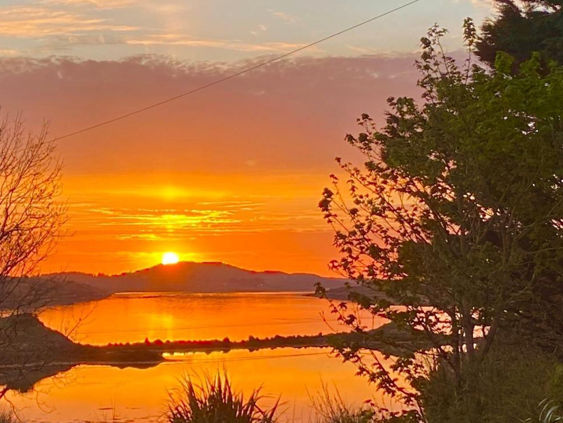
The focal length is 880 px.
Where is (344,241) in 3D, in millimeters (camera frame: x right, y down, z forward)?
(872, 410, 12177)

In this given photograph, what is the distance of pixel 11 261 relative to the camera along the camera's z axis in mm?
17472

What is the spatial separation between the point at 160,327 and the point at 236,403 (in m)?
58.1

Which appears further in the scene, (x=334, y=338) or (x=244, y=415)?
(x=244, y=415)

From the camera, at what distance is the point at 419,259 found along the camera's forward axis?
458 inches

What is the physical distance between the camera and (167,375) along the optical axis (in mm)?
37749

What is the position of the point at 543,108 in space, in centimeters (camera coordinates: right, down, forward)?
(362, -142, 1220)

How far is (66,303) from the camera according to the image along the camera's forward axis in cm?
2160

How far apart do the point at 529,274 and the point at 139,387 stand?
21.5 m

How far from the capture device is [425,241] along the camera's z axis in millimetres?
11877

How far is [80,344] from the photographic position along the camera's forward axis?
4539cm

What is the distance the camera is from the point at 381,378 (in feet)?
36.8

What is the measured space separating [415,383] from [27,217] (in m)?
9.78

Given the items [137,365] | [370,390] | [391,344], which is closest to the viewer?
[391,344]

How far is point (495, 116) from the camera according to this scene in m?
11.8

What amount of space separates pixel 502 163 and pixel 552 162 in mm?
688

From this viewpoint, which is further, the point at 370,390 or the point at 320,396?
the point at 370,390

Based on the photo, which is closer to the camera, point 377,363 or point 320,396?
point 377,363

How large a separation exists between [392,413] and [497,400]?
143 centimetres

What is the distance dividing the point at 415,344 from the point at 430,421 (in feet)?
4.40

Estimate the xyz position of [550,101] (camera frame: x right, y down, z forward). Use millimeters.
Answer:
(3731, -1526, 12211)

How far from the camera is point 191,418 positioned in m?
16.7

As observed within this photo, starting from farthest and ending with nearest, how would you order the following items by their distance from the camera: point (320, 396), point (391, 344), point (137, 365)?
point (137, 365) > point (320, 396) > point (391, 344)
